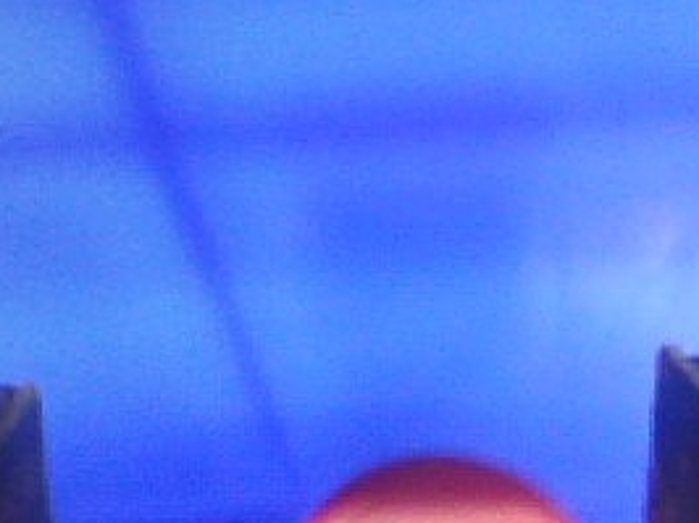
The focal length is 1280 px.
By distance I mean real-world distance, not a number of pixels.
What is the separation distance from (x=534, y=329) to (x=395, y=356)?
16 mm

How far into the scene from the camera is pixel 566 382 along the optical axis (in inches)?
6.06

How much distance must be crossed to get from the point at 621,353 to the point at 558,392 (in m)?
0.01

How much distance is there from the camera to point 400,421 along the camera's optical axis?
0.16 meters

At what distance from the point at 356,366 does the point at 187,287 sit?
0.02 m

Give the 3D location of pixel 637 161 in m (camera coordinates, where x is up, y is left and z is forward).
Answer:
(0.009, -0.026, 0.118)

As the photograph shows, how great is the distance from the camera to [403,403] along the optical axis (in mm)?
155

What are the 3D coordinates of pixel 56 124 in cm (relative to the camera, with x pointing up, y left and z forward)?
(1.2, 2.5, 11.0)

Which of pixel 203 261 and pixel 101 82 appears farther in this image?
pixel 203 261

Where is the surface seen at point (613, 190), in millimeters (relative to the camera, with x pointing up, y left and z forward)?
(7, -25, 122)

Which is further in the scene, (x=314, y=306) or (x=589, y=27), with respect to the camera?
(x=314, y=306)

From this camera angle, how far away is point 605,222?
12.6 cm

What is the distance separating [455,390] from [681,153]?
0.155 ft

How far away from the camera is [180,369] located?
0.484 ft

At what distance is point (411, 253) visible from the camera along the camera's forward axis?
5.05 inches

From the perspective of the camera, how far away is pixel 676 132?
11.4cm

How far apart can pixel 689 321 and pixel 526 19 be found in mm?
55

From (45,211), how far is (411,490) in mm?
64

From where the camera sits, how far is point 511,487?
165 mm

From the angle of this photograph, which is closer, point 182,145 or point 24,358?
point 182,145

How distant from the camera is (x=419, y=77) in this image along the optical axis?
4.21 inches
